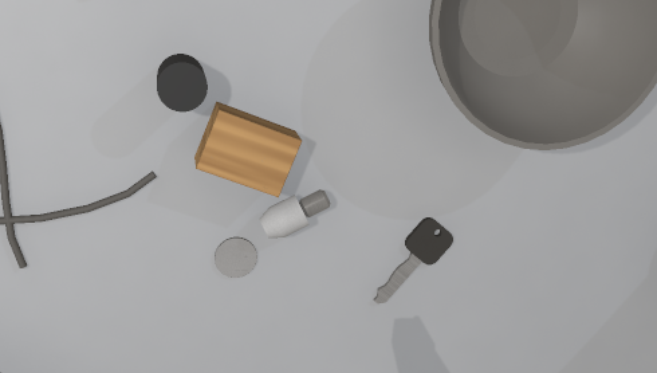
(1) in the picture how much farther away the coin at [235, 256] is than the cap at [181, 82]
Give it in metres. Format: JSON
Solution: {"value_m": 0.056}
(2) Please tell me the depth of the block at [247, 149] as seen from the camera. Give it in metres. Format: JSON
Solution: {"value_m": 0.373}
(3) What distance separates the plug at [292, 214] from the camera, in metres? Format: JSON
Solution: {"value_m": 0.393}
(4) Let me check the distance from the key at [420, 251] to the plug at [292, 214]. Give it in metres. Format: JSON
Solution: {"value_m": 0.076}
